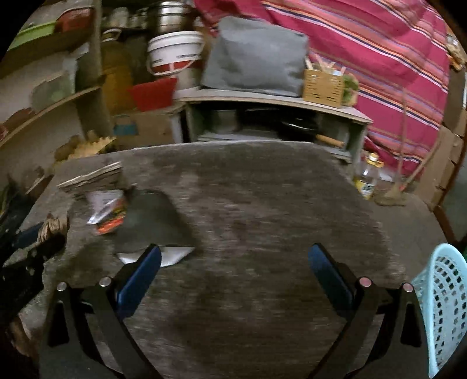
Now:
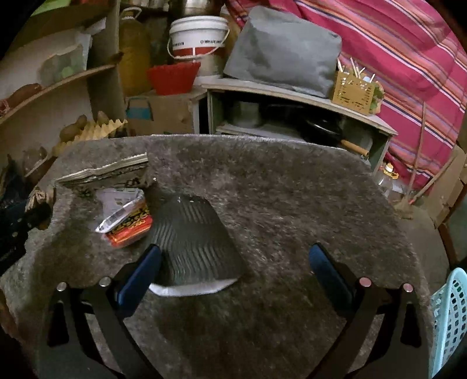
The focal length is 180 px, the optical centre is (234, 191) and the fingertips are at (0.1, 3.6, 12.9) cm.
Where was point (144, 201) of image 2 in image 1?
[124, 200]
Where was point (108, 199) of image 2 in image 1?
[97, 200]
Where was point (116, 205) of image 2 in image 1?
[103, 205]
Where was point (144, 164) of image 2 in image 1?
[119, 169]
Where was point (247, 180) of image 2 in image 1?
[209, 178]
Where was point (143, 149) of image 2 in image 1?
[123, 161]
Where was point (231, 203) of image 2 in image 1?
[192, 197]
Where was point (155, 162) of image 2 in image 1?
[135, 171]
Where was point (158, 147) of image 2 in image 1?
[137, 158]
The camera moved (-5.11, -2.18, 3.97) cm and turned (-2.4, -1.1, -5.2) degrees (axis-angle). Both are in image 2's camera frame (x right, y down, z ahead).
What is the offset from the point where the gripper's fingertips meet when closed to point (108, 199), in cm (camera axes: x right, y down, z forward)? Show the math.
Same point in image 1: (97, 200)
Lens distortion: too large to triangulate
Depth ≈ 16.0 cm
Right of the camera ≈ -13.7 cm
Down from the camera ≈ 0.8 cm
Offset = (right, down, depth) - fingertips = (-13.7, 0.8, 16.0) - (0.1, 3.6, 12.9) = (-13.8, -2.8, 3.1) cm
If I closed now, would that point be between the fingertips? no
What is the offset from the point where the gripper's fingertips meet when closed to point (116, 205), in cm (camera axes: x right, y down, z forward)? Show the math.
Same point in image 1: (103, 205)
Lens distortion: too large to triangulate
Depth ≈ 16.5 cm
Right of the camera ≈ -12.7 cm
Down from the camera ≈ 1.5 cm
Offset = (right, down, depth) - fingertips = (-12.7, 1.5, 16.5) - (0.1, 3.6, 12.9) = (-12.8, -2.1, 3.6) cm
If I closed now, would that point be between the fingertips? no
